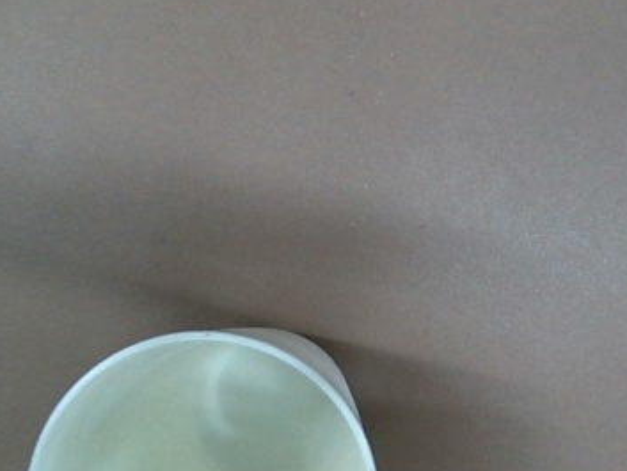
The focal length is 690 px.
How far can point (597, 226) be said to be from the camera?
8.51 inches

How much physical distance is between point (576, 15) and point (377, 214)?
0.301 ft

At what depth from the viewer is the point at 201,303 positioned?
9.11 inches

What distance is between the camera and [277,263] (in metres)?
0.228

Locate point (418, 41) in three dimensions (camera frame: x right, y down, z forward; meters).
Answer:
(0.034, -0.063, 0.224)

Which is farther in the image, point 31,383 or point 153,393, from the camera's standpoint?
point 31,383

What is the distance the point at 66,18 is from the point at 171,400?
12.9 cm

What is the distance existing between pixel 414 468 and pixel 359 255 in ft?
0.239

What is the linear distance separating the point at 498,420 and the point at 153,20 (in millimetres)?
173

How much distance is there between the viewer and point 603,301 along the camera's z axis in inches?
8.49

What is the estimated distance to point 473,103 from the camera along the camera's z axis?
221 mm

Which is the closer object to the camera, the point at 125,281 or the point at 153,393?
the point at 153,393

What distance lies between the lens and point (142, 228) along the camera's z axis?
234mm

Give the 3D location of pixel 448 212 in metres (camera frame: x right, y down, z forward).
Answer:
(0.044, -0.008, 0.222)

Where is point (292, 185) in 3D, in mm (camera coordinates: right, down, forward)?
(-6, -16, 228)

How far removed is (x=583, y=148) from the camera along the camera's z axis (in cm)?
21.7

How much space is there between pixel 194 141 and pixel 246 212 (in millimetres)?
29

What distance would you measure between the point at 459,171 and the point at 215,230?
82mm

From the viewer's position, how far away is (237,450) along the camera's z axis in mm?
229

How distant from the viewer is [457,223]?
0.222m
